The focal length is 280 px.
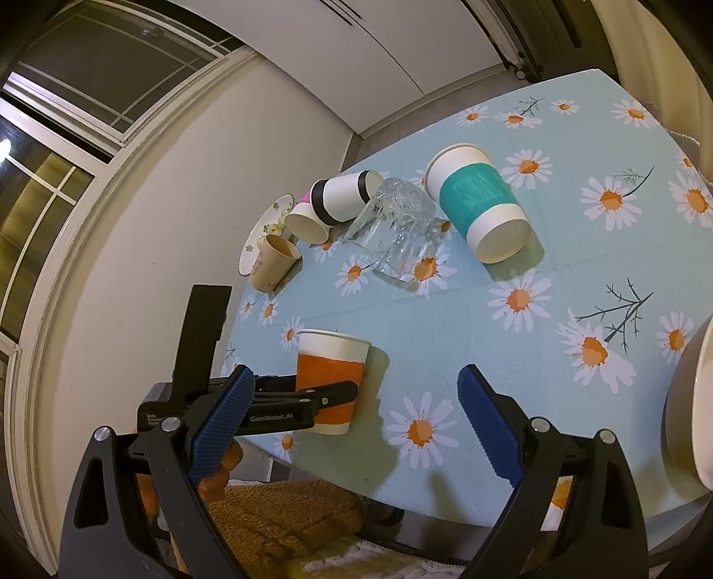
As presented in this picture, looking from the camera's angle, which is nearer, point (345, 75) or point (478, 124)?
point (478, 124)

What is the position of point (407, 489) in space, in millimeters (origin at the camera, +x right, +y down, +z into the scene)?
(45, 161, 183)

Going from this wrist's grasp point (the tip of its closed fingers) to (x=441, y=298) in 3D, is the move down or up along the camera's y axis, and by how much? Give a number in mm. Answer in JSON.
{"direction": "up", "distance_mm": 34}

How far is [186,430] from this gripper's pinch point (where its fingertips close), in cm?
8.2

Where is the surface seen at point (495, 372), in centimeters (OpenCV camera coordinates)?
(10.8, 5.8, 18.2)

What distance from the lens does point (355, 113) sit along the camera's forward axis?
1.378 metres

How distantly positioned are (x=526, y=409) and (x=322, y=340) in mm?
173

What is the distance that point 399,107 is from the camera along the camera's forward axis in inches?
51.02

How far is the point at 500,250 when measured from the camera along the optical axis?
0.198 m

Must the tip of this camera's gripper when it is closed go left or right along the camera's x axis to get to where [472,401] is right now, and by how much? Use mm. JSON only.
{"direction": "right", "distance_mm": 47}

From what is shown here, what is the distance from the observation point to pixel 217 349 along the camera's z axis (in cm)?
77.7

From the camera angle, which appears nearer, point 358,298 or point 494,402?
point 494,402

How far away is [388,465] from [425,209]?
244mm

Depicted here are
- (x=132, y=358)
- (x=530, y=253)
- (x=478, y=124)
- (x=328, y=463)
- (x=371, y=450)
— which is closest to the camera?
(x=530, y=253)

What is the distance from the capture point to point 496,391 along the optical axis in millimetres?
175

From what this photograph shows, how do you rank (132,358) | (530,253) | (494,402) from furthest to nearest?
(132,358)
(530,253)
(494,402)

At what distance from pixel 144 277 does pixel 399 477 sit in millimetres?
815

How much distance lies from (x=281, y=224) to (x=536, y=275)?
0.456m

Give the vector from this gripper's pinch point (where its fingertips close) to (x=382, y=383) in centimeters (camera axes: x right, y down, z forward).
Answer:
(2.6, 4.7, 12.2)

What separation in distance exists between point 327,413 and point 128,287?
0.735 m

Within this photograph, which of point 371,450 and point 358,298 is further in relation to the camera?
point 358,298

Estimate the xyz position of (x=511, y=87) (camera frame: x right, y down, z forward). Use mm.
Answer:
(734, -966, 829)

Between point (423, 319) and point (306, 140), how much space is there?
51.52 inches

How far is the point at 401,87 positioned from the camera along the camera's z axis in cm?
116.5

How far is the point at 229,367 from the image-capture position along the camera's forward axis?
0.505m

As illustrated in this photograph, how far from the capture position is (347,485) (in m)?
0.222

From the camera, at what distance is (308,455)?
10.67 inches
